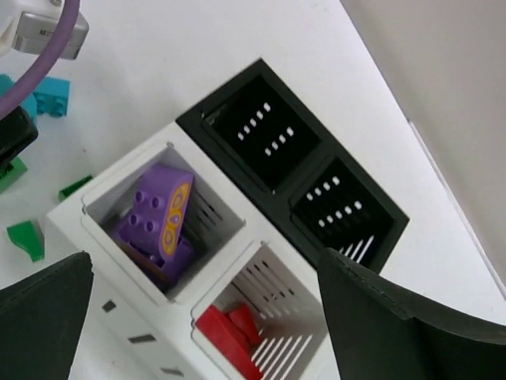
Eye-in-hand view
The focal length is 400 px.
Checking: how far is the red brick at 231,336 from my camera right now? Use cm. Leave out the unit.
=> 27.9
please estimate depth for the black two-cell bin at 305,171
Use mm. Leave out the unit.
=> 306
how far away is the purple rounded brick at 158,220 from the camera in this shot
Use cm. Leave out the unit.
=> 25.8
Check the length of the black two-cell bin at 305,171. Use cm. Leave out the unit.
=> 18.7
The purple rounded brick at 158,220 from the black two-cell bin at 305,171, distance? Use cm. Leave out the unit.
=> 12.3
